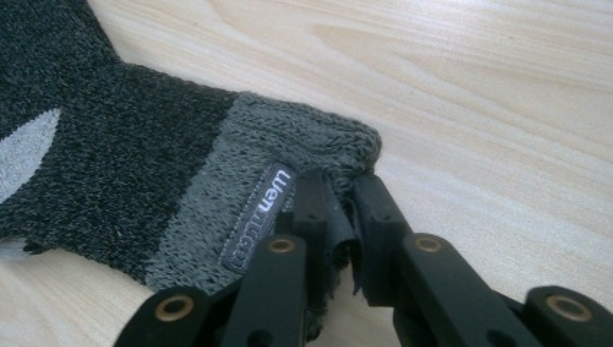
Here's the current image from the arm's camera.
distant one of the sock at [132, 165], the small dark woven label at [258, 217]	The sock.
straight-line distance the small dark woven label at [258, 217] to the sock at [132, 165]	2.4 in.
the point at [146, 116] → the point at [566, 28] length	7.3 in.
distant one of the point at [158, 155], the point at [68, 292]	The point at [68, 292].
the point at [35, 23] depth	7.1 in.
farther of the point at [574, 216] and the point at [566, 28]	The point at [566, 28].
